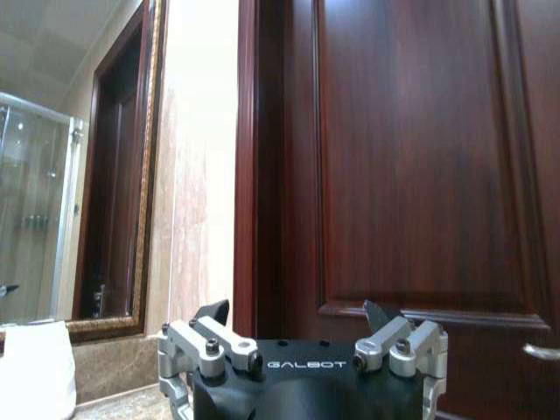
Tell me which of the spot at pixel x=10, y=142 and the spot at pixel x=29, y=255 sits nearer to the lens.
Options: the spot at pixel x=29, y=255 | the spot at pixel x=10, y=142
the spot at pixel x=10, y=142
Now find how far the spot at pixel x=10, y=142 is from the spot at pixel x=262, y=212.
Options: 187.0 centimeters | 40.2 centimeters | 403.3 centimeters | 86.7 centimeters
187.0 centimeters
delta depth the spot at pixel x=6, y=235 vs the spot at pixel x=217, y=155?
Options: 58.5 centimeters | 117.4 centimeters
117.4 centimeters
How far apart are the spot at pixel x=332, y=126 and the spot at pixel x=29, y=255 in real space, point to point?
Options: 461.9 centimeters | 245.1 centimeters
245.1 centimeters
